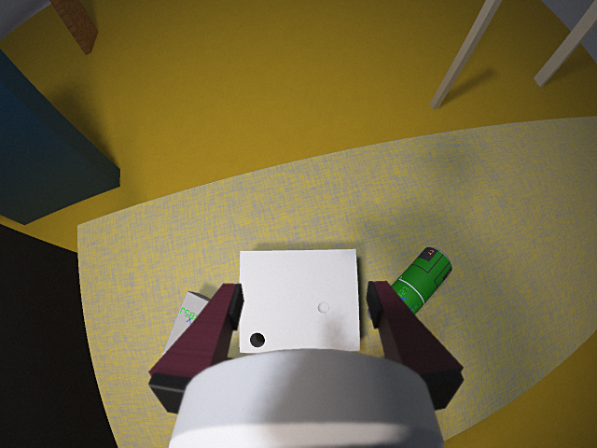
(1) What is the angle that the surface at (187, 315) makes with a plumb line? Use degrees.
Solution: 90
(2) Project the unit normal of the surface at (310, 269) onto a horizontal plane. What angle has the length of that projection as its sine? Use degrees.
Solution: 0
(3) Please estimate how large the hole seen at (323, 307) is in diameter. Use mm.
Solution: 14
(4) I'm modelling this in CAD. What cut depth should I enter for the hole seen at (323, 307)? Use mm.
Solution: 4
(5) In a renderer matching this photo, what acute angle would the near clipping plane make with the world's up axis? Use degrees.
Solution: 74
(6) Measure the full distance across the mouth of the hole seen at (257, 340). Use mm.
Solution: 19
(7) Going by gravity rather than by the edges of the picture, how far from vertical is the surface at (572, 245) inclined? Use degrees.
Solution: 90
